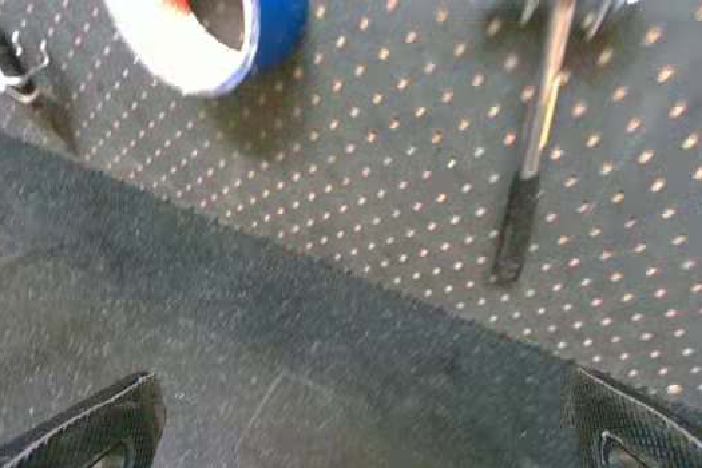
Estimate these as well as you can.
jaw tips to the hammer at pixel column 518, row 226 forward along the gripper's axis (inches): 5.7
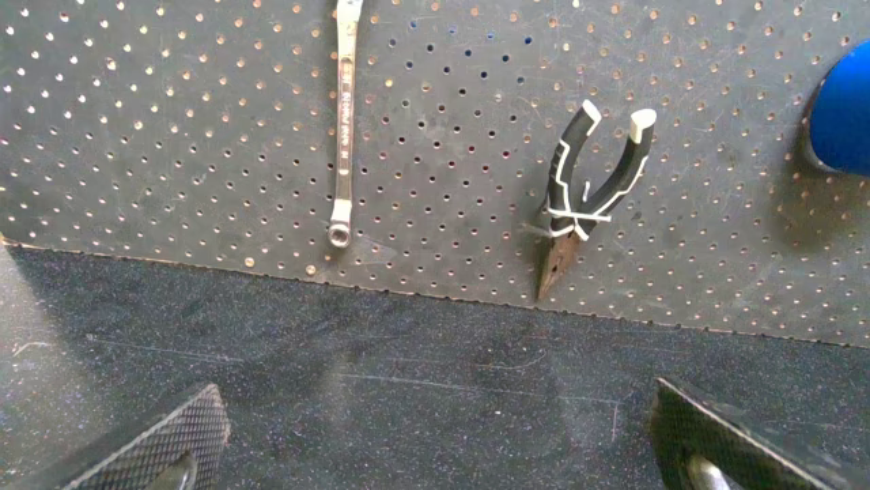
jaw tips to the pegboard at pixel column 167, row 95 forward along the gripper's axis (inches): 10.2
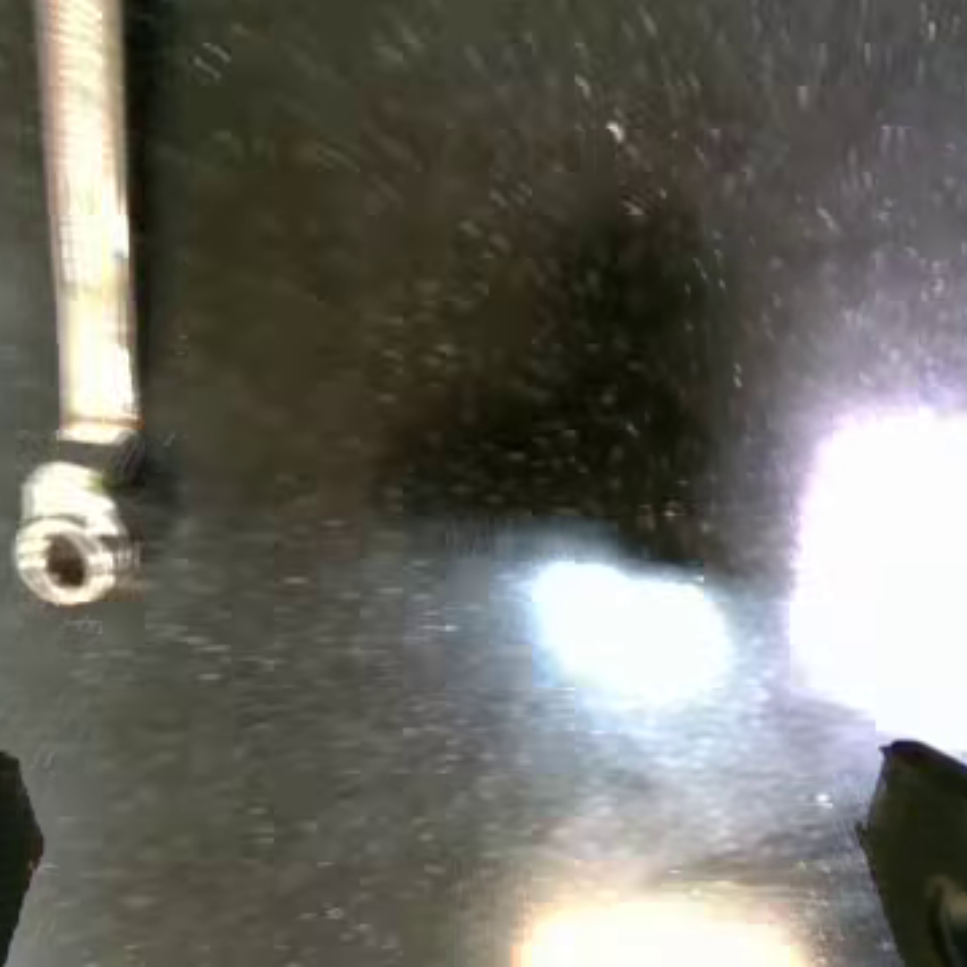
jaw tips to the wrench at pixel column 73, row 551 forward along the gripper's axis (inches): 3.0
